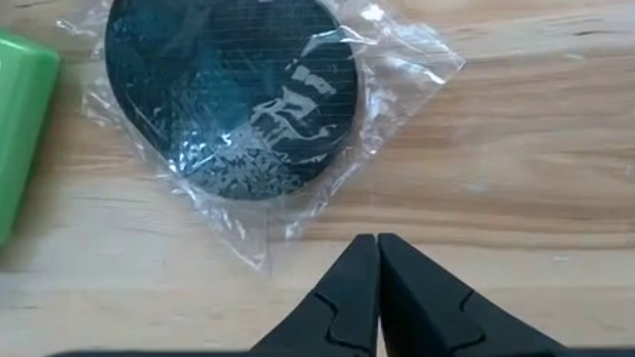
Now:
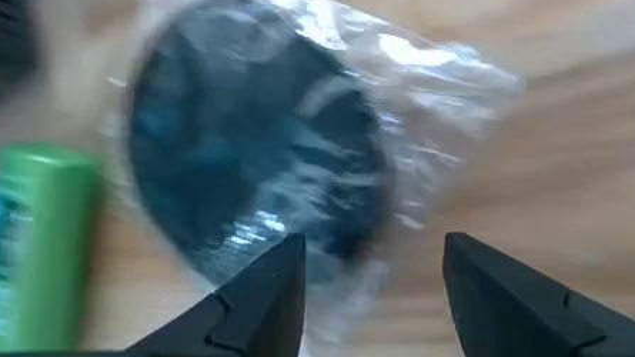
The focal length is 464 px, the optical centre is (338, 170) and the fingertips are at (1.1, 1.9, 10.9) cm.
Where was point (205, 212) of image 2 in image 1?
[187, 120]
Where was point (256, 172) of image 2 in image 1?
[247, 94]
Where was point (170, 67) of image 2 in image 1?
out of view
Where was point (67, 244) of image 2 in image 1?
[32, 132]
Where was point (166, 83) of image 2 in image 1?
out of view
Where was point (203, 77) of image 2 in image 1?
[199, 2]
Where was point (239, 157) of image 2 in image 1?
[229, 79]
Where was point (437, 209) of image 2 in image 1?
[389, 142]
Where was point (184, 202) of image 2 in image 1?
[166, 108]
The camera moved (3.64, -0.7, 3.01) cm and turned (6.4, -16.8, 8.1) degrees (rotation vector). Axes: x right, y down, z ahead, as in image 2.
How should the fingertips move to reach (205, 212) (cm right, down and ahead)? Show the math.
In image 1: (187, 120)
Lens distortion: small
Without the rotation = (187, 120) rotated by (-6.4, 16.8, -8.1) degrees = (326, 185)
Shift in x = 326 - 205 = 121 px
Pixels from centre = 326 - 338 = -12 px
Depth = (focal length * move right - pixels from centre * move ahead) / shift = (464 * 3.64 - (-12) * 3.01) / 121 = (1688.96 - (-36.12)) / 121 = 1725.08 / 121 = 14.3 cm
Right of the camera = (x - centre x) * depth / focal length = (205 - 338) * 14.3 / 464 = -4.1 cm
Down from the camera = (y - centre y) * depth / focal length = (212 - 170) * 14.3 / 464 = 1.3 cm
Offset = (right, down, depth) - fingertips = (-4.1, 1.3, 14.3) - (1.1, 1.9, 10.9) = (-5.2, -0.6, 3.4) cm
Between the fingers? no
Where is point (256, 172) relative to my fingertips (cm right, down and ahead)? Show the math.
In image 1: (247, 94)
Lens distortion: small
Without the rotation = (247, 94) rotated by (-6.4, 16.8, -8.1) degrees = (378, 151)
Shift in x = 378 - 256 = 122 px
Pixels from centre = 378 - 338 = 40 px
Depth = (focal length * move right - pixels from centre * move ahead) / shift = (464 * 3.64 - 40 * 3.01) / 122 = (1688.96 - 120.4) / 122 = 1568.56 / 122 = 12.9 cm
Right of the camera = (x - centre x) * depth / focal length = (256 - 338) * 12.9 / 464 = -2.3 cm
Down from the camera = (y - centre y) * depth / focal length = (172 - 170) * 12.9 / 464 = 0.1 cm
Offset = (right, down, depth) - fingertips = (-2.3, 0.1, 12.9) - (1.1, 1.9, 10.9) = (-3.4, -1.8, 2.0) cm
Between the fingers? no
